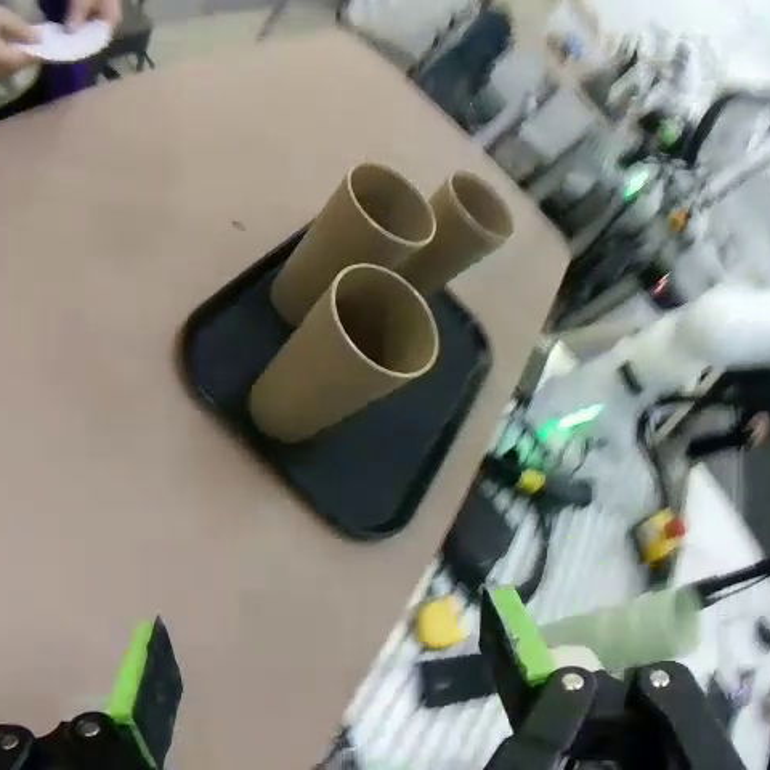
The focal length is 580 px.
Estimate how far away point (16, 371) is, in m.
0.371
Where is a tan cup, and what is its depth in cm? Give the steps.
Pixel: (339, 353)
Endpoints: (297, 329), (384, 395)
Span in pixels = sqrt((384 - 297)**2 + (395 - 329)**2) = 109 px
Real span ~ 7.1 cm
Distance from the camera = focal length * real span / span in pixels = 580 * 7.1 / 109 = 37.8 cm
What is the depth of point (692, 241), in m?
2.026
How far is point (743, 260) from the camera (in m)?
2.224
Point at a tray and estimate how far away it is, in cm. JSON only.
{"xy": [364, 472], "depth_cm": 52.1}
